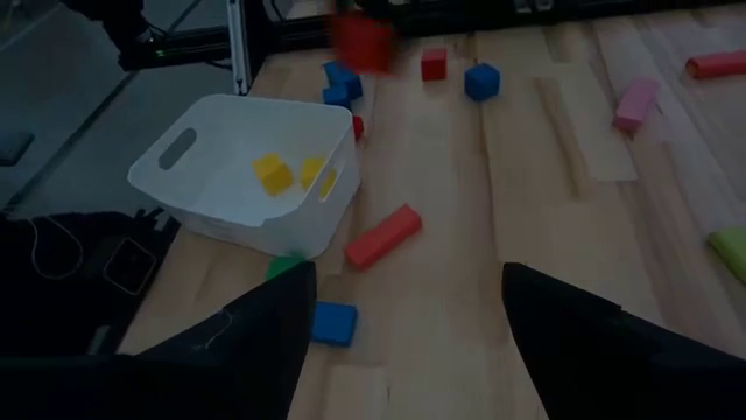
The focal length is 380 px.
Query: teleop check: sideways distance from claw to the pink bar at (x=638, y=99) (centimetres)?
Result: Right: 26.8 cm.
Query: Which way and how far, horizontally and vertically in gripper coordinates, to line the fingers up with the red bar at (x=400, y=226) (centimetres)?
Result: Right: 1.1 cm, down: 8.0 cm.
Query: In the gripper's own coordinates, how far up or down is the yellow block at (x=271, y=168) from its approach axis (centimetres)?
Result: Down: 4.3 cm.
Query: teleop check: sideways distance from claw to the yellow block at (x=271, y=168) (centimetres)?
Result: Left: 12.3 cm.
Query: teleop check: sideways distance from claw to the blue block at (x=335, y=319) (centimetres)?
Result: Left: 4.4 cm.
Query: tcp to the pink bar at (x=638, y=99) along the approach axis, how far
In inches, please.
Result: 12.7 in.
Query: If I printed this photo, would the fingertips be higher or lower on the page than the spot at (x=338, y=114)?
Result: Lower.
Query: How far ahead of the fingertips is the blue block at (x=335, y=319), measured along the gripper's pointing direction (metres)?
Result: 0.158 m.
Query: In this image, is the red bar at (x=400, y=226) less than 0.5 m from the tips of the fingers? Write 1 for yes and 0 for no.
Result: 1
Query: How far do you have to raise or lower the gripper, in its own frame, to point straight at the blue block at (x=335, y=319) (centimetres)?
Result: Down: 13.1 cm.
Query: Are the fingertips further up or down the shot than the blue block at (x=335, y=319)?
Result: Up.
